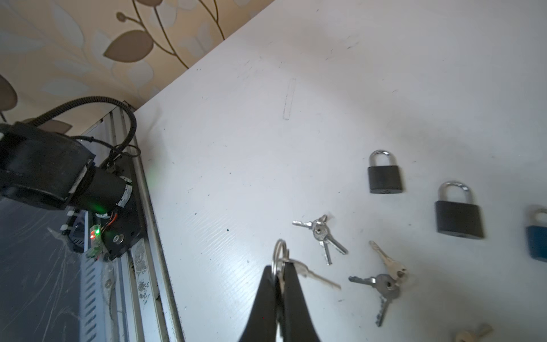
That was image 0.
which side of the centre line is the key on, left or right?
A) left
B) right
B) right
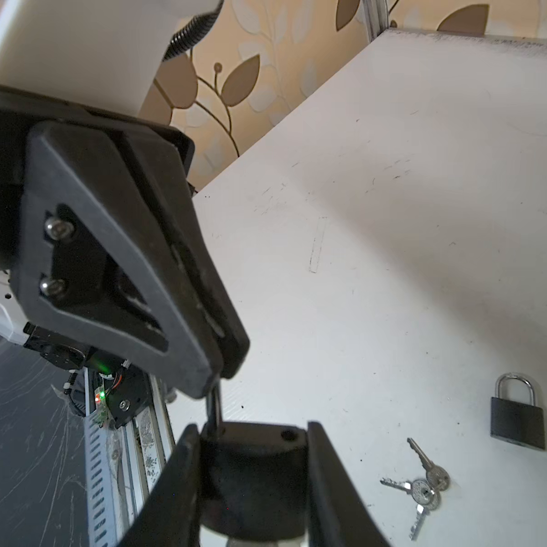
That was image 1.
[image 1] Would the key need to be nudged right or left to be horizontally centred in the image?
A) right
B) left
B) left
